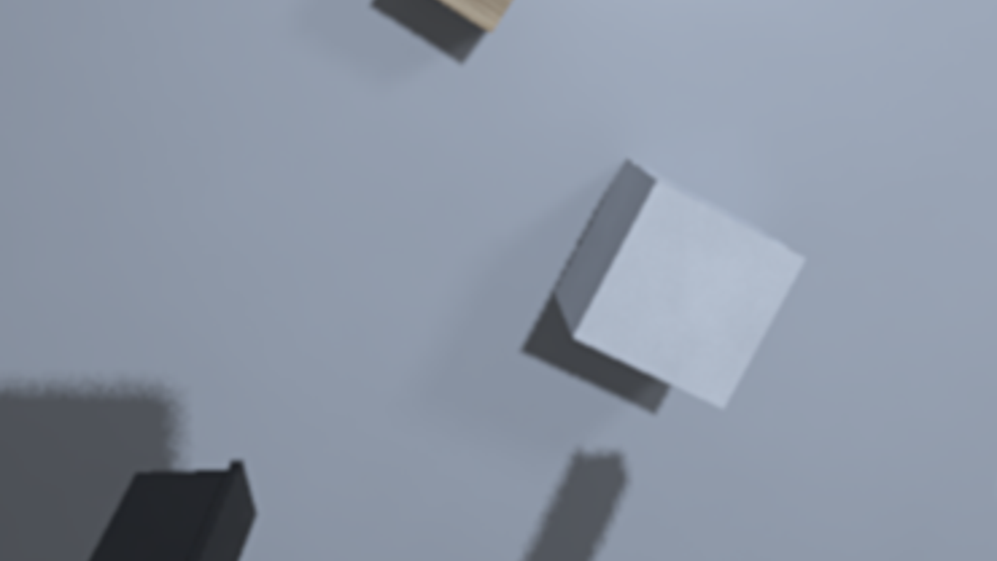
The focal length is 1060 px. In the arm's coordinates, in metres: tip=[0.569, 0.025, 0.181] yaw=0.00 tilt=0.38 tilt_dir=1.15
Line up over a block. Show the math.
Block: pixel (674, 284)
Going straight down, the gripper lands at: (531, 235)
Error right in the picture ≈ 0.031 m
Error up in the picture ≈ -0.006 m
Picture right, in the arm's axes = (cos(yaw), sin(yaw)) = (cos(0.00), sin(0.00)) = (1.000, 0.000)
Picture up, in the arm's axes = (-sin(yaw), cos(yaw)) = (0.000, 1.000)
Move = error right · picture right + error up · picture up = 0.031 · (1.000, 0.000) + (-0.006) · (0.000, 1.000) = (0.031, -0.006) m
Target = tip + move = (0.569, 0.025) + (0.031, -0.006) = (0.600, 0.019) m
Length of the move = √(0.031² + (-0.006)²) = 0.032 m
Lined up before moving (within 0.02 m)? 0.032 ≥ 0.02, so no
